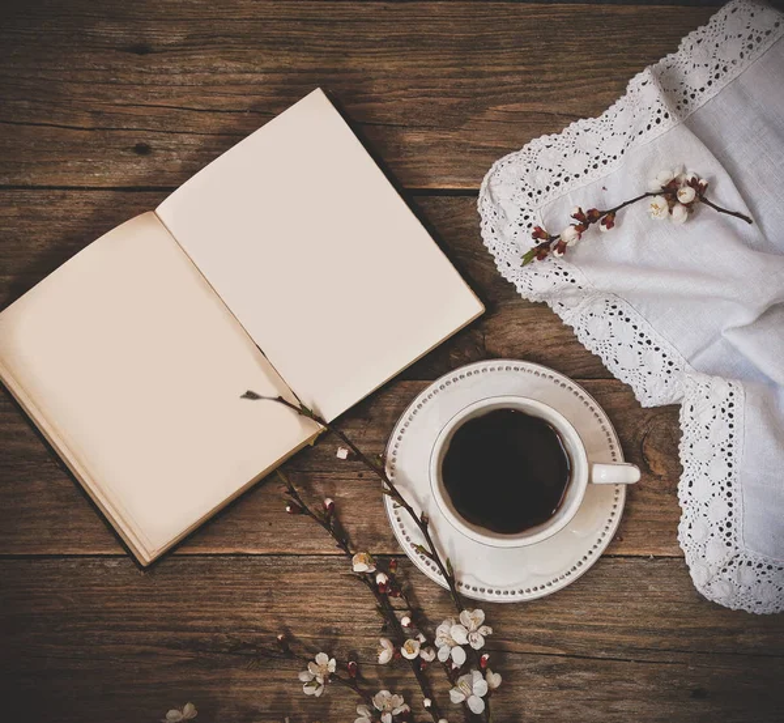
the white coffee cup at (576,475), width about 8.5 centimeters
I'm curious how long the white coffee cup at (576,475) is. about 12.1 centimeters
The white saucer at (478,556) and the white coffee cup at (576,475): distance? about 9.0 centimeters
